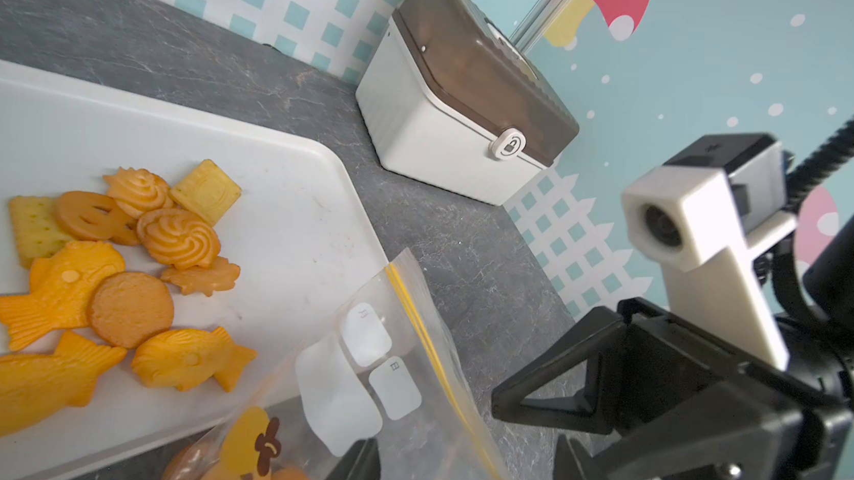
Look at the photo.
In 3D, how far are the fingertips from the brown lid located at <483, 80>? Approximately 448 millimetres.
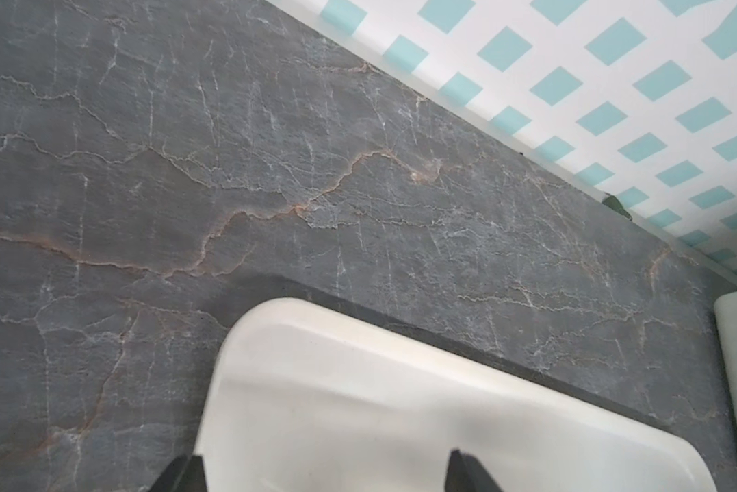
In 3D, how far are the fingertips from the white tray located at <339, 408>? Approximately 128 millimetres.
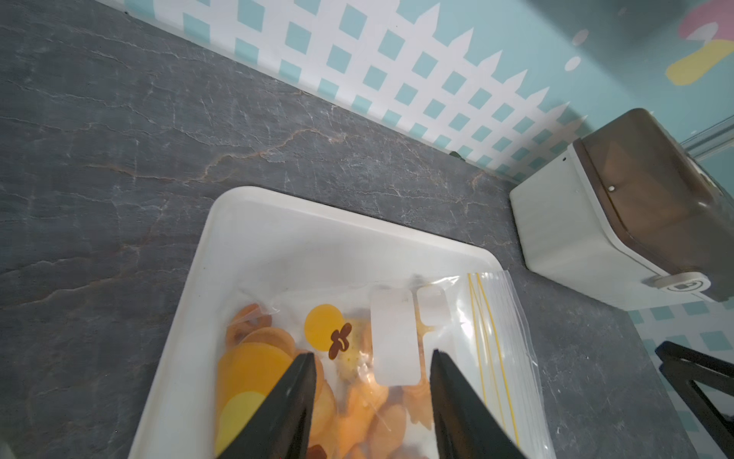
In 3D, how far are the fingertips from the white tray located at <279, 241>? Approximately 179 millimetres.
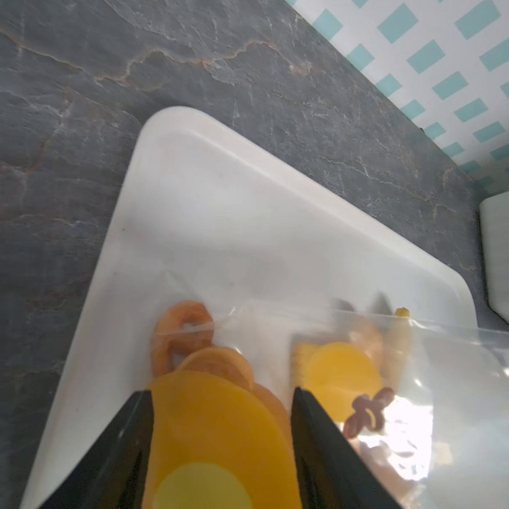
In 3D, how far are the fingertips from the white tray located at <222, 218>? Approximately 105 millimetres.
